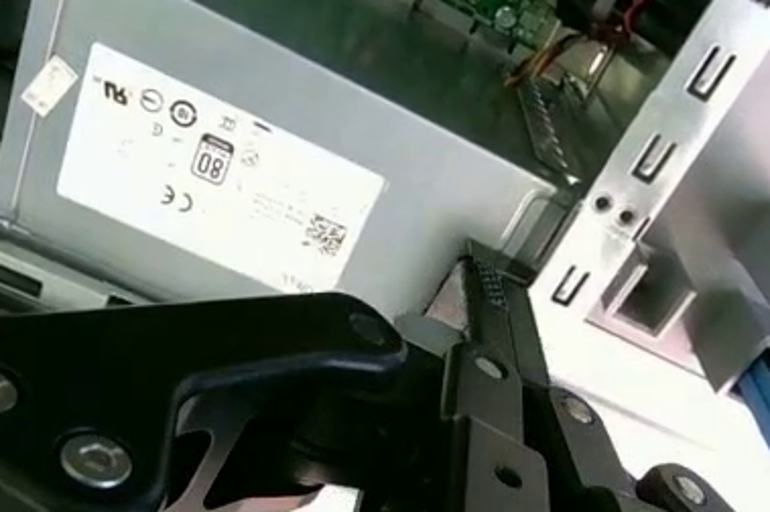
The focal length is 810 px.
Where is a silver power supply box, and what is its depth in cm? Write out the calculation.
Pixel: (236, 124)
Edges: (19, 69), (561, 185)
Size in the image = √((561 − 19)² + (185 − 69)²) = 554 px
Actual size ≈ 13.8 cm
Distance = focal length × actual size / size in the image = 810 × 13.8 / 554 = 20.2 cm
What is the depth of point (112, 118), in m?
0.201
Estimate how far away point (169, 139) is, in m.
0.204
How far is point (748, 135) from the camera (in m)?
0.347
